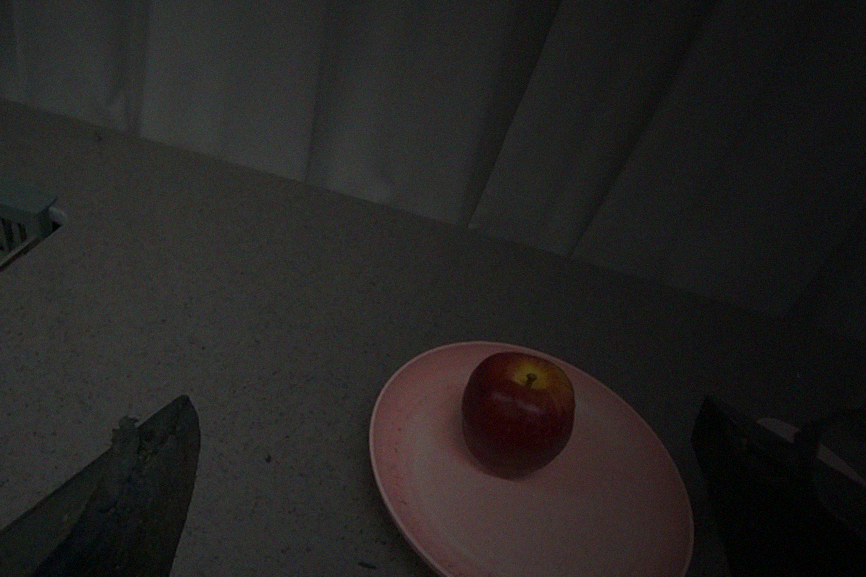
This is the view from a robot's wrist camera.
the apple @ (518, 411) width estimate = 7.2 centimeters
